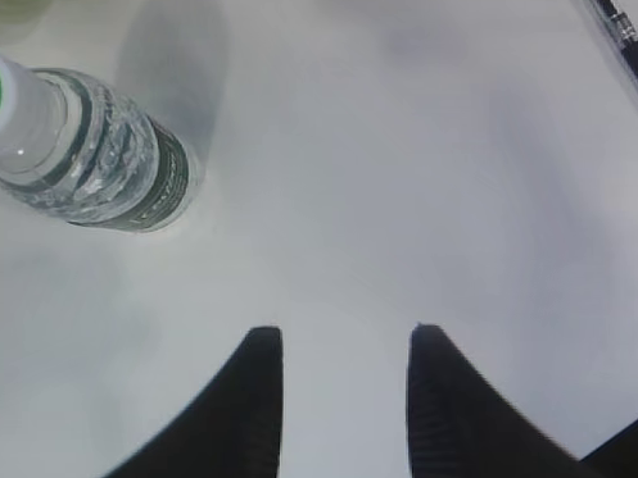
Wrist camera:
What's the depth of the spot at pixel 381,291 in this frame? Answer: In this image, the depth of the spot at pixel 381,291 is roughly 361 millimetres.
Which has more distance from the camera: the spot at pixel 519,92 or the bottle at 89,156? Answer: Depth comparison of the bottle at 89,156 and the spot at pixel 519,92: the farther is the spot at pixel 519,92.
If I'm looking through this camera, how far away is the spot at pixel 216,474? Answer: The z-distance from the camera to the spot at pixel 216,474 is 74 millimetres.
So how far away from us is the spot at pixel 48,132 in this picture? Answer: The spot at pixel 48,132 sits 221 millimetres from the camera.
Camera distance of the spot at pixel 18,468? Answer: In this image, the depth of the spot at pixel 18,468 is roughly 368 millimetres.
